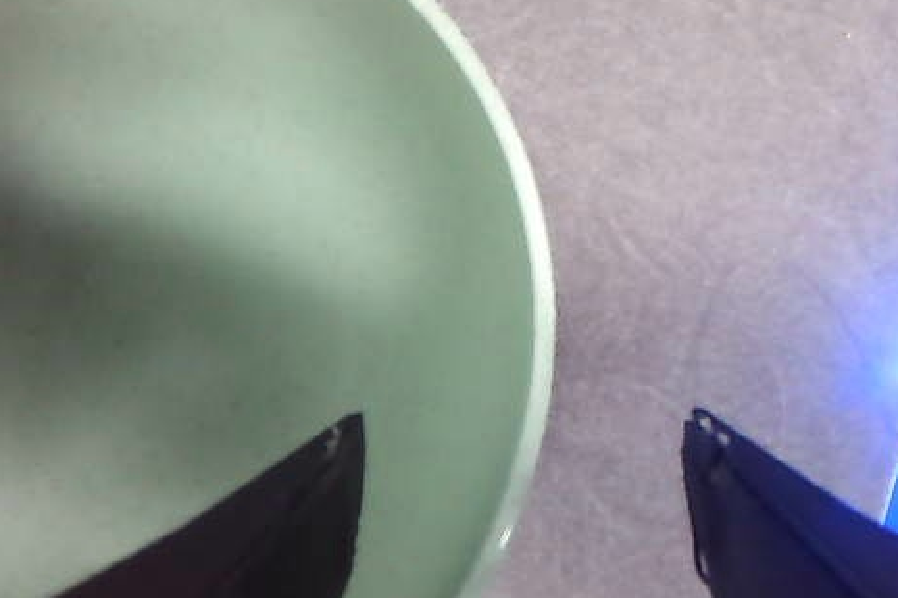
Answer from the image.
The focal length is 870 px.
Query: Would you say the end effector should go up or down, in its camera view, to point directly at the green bowl @ <185, 187>?
Result: Direction: up.
Query: In which lateral direction, left or right, does the green bowl @ <185, 187> sit relative to the gripper?
Result: Left!
Query: Along the direction of approach, how far does the green bowl @ <185, 187> lie ahead of the tips? No need to be exact.
Result: 0.10 meters or so.
